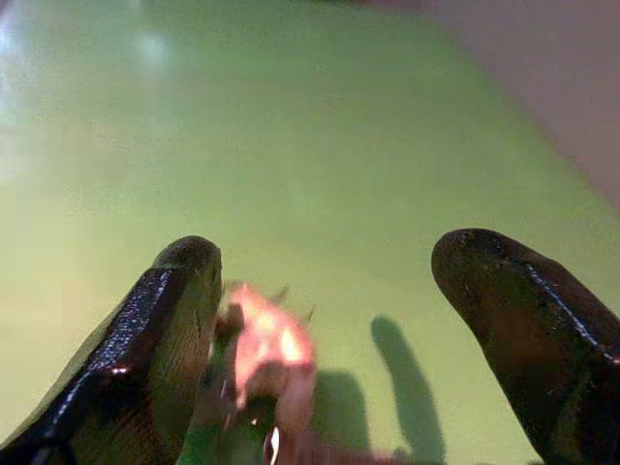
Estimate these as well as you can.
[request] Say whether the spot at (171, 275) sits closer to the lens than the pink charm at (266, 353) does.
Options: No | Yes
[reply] Yes
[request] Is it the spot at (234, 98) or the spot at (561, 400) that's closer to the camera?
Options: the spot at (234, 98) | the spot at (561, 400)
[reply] the spot at (561, 400)
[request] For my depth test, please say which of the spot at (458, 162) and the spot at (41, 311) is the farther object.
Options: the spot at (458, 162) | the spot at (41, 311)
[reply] the spot at (458, 162)
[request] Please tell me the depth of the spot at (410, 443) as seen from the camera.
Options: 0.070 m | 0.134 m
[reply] 0.134 m
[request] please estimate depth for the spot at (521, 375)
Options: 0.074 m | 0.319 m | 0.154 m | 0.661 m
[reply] 0.074 m
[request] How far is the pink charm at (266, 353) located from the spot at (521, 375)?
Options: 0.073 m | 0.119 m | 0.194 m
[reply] 0.073 m
